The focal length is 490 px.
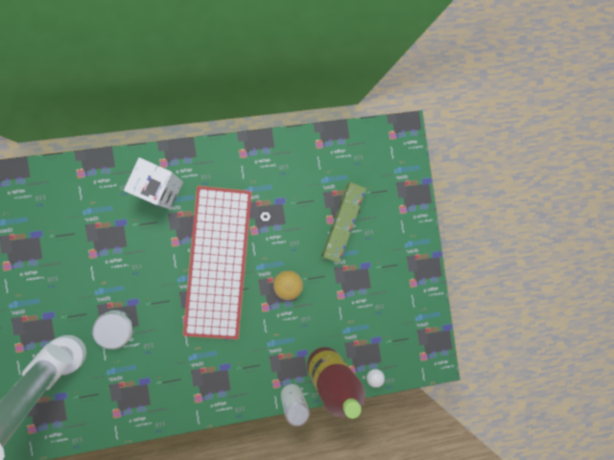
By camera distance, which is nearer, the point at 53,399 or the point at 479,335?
the point at 53,399

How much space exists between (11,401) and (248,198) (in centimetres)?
62.2

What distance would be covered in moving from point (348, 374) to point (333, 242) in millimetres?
324

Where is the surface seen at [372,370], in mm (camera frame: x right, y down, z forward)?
(162, 347, 1199)

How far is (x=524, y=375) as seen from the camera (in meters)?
1.95

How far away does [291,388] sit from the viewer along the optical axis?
115.8 cm

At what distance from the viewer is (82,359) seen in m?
1.10

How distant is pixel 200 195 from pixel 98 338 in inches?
15.81

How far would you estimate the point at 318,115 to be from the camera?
6.046 ft

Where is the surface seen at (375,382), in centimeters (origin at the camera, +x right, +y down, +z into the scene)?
(16.7, 37.2, 118.0)

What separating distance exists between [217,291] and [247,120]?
0.86m

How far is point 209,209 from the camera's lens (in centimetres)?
115.2

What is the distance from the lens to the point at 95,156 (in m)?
1.13

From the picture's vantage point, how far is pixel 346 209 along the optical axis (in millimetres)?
1175

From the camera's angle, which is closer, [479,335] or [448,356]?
[448,356]

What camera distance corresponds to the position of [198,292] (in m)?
1.15

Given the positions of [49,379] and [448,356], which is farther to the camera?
[448,356]
